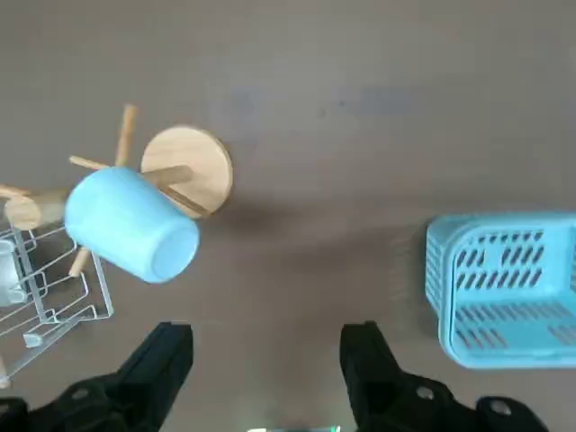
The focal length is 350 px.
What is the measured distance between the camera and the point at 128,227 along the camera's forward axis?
0.25 metres

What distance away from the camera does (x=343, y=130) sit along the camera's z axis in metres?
0.55

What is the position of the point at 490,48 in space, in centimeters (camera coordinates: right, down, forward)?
(29.8, -25.6, 51.3)

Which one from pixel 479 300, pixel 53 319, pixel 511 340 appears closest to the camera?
pixel 511 340

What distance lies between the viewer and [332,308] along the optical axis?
2.026ft

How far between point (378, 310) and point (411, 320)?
0.06 m

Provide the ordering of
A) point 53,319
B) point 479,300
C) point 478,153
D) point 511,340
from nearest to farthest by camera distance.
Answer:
point 511,340 → point 478,153 → point 479,300 → point 53,319

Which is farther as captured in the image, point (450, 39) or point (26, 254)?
point (26, 254)

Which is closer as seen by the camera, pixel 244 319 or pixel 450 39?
pixel 450 39

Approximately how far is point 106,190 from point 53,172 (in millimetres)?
422

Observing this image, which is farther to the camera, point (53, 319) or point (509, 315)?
point (53, 319)

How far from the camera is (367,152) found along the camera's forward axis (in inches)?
21.83

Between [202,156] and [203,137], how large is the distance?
30 mm

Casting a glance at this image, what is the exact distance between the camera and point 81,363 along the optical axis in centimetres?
66.6

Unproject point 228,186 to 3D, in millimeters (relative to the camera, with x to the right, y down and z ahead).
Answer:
(-102, -54, 566)

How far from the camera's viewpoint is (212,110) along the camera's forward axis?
0.55 m

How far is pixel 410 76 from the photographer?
1.727 feet

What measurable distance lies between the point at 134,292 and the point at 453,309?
0.53m

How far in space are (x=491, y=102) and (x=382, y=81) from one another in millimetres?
171

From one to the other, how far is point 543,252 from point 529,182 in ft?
0.41

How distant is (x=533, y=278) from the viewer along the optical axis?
587 mm

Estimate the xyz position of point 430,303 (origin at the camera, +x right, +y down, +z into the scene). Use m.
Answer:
(0.242, 0.146, 0.601)

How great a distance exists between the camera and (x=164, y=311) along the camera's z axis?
634 millimetres
